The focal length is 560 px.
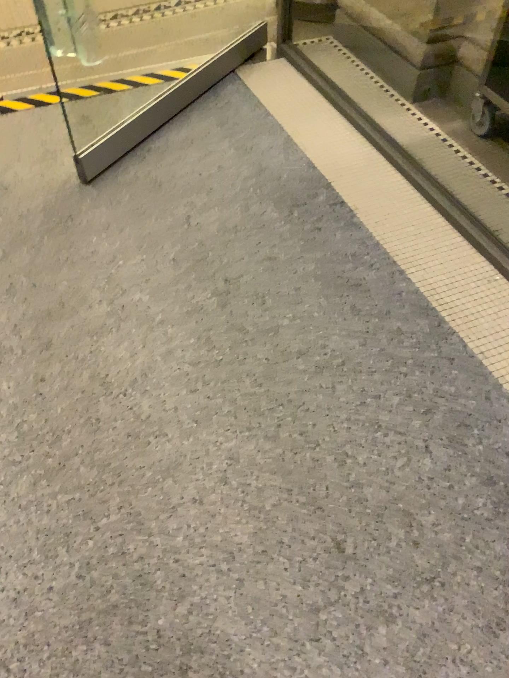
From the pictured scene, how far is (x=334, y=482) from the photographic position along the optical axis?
1.31 metres

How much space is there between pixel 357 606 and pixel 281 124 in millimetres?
1838

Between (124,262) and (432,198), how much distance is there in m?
1.08

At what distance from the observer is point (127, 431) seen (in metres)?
1.39

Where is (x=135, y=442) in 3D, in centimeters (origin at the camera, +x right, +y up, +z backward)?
(-29, -27, -137)

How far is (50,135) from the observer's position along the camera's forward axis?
2.27 m

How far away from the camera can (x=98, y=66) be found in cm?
266

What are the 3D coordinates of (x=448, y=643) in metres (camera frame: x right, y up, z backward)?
(0.38, -0.61, -1.09)

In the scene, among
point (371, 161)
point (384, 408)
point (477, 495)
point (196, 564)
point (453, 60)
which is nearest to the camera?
point (196, 564)

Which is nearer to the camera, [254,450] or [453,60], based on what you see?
[254,450]

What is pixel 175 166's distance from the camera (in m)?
2.12

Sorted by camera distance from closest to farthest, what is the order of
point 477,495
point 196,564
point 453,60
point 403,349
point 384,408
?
1. point 196,564
2. point 477,495
3. point 384,408
4. point 403,349
5. point 453,60

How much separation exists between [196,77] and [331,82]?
0.62m

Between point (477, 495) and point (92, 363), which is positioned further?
point (92, 363)

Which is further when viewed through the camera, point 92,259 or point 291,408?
point 92,259

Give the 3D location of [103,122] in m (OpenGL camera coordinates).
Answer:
(-0.62, 0.87, -2.32)

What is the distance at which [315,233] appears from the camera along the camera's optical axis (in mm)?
1871

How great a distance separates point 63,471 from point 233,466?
40 cm

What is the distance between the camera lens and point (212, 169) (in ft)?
6.91

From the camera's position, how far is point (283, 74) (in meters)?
2.61

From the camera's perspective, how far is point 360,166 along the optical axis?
212cm

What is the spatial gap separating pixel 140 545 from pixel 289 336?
680 mm

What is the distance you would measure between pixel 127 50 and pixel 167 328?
1.88 m
